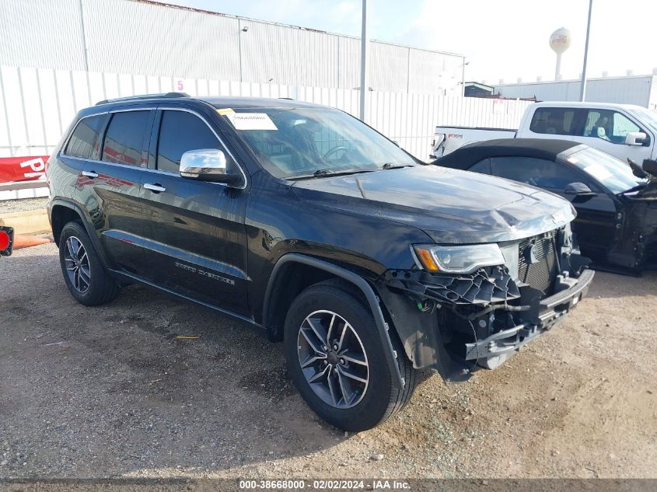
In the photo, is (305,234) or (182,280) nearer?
(305,234)

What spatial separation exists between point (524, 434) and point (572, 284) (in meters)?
1.02

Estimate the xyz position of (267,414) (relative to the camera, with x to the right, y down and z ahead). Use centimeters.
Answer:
(-39, 107, 338)

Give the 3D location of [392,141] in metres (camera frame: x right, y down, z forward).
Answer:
(0.57, -0.94, 4.80)

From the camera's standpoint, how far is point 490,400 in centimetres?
352

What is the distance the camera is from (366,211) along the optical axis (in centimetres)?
297

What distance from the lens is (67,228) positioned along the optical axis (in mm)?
5262

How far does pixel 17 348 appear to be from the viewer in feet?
14.4

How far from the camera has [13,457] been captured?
9.72ft

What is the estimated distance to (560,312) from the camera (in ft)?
10.6

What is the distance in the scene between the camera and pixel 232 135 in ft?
12.0

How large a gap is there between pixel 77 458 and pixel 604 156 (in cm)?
631

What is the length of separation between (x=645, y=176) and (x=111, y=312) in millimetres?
5590

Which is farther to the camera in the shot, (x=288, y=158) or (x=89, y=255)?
(x=89, y=255)

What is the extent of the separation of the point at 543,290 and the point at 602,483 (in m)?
1.16

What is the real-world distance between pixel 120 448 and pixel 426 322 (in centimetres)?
188

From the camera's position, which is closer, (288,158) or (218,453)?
(218,453)

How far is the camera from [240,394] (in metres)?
3.63

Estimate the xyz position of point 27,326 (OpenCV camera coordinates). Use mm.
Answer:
(-2740, 729, 4855)

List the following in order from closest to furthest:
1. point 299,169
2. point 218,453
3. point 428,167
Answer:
point 218,453
point 299,169
point 428,167

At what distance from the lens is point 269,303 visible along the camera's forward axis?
3.40m

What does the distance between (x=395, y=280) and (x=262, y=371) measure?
1.63 meters

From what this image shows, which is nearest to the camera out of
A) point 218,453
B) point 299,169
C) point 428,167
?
point 218,453
